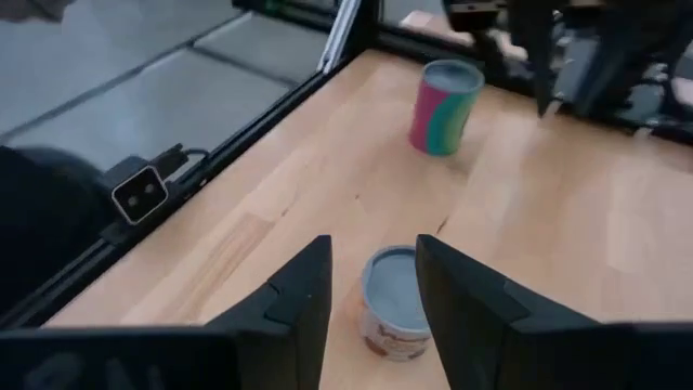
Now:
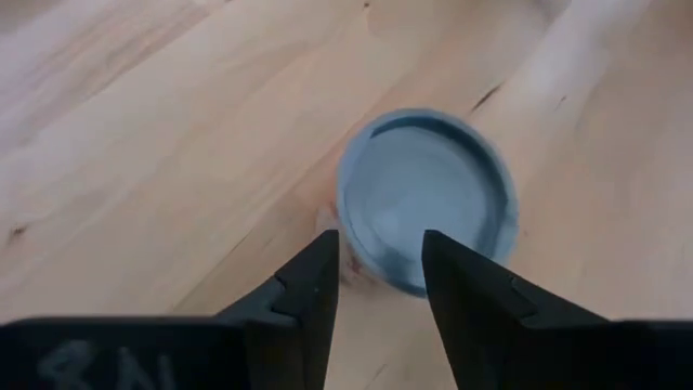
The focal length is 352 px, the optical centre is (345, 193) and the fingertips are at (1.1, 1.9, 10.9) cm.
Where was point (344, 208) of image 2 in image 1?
[369, 299]
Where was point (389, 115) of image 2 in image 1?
[382, 250]
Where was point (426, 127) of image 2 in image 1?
[405, 254]
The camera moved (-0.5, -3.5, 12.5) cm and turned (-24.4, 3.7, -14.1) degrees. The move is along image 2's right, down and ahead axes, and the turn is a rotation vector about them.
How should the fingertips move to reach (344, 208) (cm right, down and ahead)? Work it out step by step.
In image 1: (369, 299)
Lens distortion: small
Without the rotation = (369, 299) rotated by (24.4, -3.7, 14.1) degrees = (338, 147)
Disparity in y = 147 − 208 = -61 px
Pixels from centre = 147 − 193 = -46 px
Depth = (focal length × move down − pixels from centre × move ahead) / disparity = (352 × (-3.5) − (-46) × 12.5) / (-61) = (-1232 − (-575)) / (-61) = -657 / (-61) = 10.8 cm
Right of the camera = (x − centre x) × depth / focal length = (344 − 345) × 10.8 / 352 = 0.0 cm
Down from the camera = (y − centre y) × depth / focal length = (208 − 193) × 10.8 / 352 = 0.5 cm
From the fingertips = (right, down, depth) − fingertips = (0.0, 0.5, 10.8) − (1.1, 1.9, 10.9) = (-1.1, -1.4, -0.1) cm
Would closing now pinch that exact spot? maybe
